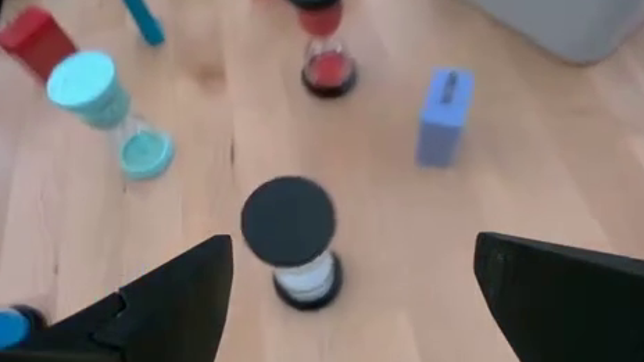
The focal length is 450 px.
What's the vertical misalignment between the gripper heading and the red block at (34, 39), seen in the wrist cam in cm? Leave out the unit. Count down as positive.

-3.3

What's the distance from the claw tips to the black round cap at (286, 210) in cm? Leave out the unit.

11.3

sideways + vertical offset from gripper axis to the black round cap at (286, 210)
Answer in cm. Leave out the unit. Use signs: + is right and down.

(-2.6, 3.6)

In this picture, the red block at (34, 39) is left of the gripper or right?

left

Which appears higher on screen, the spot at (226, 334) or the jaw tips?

the jaw tips

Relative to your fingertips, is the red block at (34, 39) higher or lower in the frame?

higher

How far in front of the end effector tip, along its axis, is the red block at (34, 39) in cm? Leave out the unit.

29.8

